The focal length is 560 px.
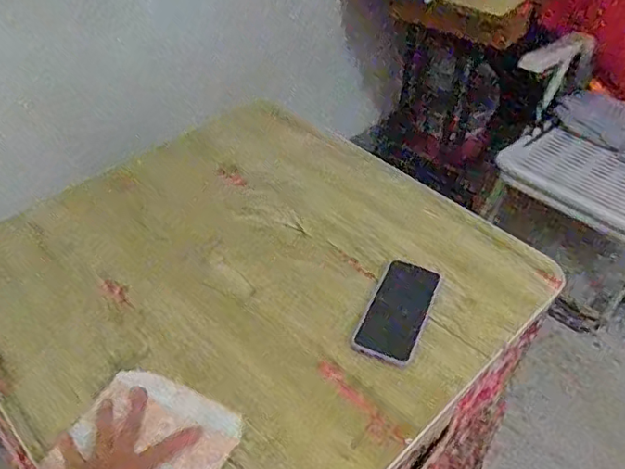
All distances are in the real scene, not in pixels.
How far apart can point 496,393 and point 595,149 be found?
42.44 inches

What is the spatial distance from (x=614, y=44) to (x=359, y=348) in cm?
138.1

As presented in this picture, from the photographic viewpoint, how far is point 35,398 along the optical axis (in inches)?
30.87

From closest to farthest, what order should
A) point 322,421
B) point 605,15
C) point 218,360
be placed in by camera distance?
point 322,421 → point 218,360 → point 605,15

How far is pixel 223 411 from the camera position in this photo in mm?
656

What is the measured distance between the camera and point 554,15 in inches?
61.29

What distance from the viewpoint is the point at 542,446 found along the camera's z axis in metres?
1.386

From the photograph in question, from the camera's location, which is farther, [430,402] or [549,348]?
[549,348]

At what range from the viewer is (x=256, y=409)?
2.184 feet

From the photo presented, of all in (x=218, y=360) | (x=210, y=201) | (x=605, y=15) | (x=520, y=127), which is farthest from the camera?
(x=520, y=127)

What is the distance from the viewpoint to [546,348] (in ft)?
5.351

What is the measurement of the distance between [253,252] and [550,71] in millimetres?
1228

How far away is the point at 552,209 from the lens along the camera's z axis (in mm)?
1720

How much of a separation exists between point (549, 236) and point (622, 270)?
0.727 ft

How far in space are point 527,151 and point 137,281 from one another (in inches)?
52.67

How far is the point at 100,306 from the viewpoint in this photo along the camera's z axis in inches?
31.76

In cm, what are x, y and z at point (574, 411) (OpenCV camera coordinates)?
(74.3, 50.1, 159.5)

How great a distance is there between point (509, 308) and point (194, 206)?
0.504 m

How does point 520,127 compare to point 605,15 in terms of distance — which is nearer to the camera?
point 605,15

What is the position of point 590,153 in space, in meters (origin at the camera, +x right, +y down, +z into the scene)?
(0.820, -0.240, 1.660)

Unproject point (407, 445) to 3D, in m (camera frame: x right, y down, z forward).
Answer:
(0.108, 0.240, 0.638)

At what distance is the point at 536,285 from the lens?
0.799m

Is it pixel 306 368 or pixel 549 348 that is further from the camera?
pixel 549 348
